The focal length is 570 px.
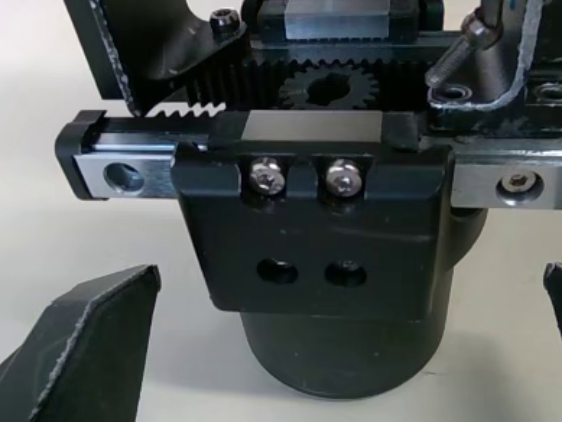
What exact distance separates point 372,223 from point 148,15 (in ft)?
0.157

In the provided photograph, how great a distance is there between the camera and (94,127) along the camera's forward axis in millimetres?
92

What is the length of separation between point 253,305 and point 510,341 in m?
0.059

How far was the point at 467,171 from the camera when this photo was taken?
79mm

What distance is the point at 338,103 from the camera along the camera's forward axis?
92 millimetres

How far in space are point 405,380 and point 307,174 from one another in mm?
60

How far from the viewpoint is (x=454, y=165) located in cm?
7.8

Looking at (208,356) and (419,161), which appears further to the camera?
(208,356)

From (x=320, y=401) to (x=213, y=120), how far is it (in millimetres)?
60

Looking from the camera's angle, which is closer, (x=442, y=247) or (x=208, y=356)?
(x=442, y=247)

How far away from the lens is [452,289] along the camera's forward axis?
0.127 m

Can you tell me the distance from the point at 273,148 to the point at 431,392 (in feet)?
0.211

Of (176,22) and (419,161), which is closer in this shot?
(419,161)

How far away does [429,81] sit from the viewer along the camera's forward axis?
8.2 cm

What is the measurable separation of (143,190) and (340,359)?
47mm

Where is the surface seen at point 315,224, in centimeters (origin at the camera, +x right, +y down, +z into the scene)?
(0.5, 0.2, 7.8)

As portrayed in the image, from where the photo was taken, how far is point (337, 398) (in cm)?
11.3

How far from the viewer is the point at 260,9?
0.106 metres

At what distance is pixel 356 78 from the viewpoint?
0.096 m

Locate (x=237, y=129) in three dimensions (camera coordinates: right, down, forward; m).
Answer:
(-0.006, -0.011, 0.082)

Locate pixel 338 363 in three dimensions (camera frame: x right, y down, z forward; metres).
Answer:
(0.011, 0.029, 0.107)
